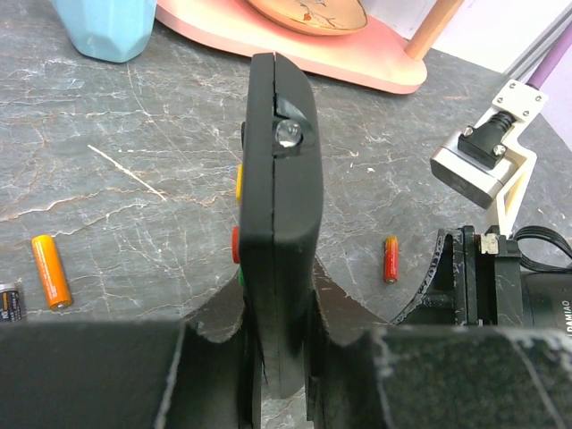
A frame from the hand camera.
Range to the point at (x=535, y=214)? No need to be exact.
45 cm

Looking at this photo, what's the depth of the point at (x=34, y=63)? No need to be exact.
27 cm

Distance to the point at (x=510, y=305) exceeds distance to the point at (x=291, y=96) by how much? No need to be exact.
7 cm

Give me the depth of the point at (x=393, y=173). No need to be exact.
38 cm

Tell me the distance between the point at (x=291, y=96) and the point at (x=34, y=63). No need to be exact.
29 cm

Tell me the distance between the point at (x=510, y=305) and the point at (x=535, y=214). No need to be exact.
37 cm

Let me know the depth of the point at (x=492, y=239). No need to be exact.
16 cm

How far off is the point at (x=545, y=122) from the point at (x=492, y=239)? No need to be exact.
68 cm

